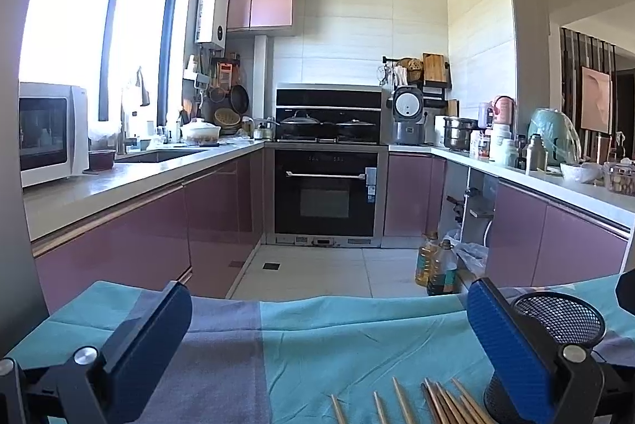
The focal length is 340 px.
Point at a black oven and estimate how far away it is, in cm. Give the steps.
Location: (327, 192)
Edge pixels: (274, 195), (376, 197)
Apparent span = √((376 - 274)² + (197 - 195)²) = 102 px
Real span ≈ 75.1 cm
Distance = focal length · real span / apparent span = 340 · 75.1 / 102 = 250.3 cm
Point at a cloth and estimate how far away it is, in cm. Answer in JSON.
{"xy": [324, 344], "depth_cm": 30.9}
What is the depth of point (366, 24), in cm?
278.4
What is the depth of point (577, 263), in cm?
78.0
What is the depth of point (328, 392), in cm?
24.6
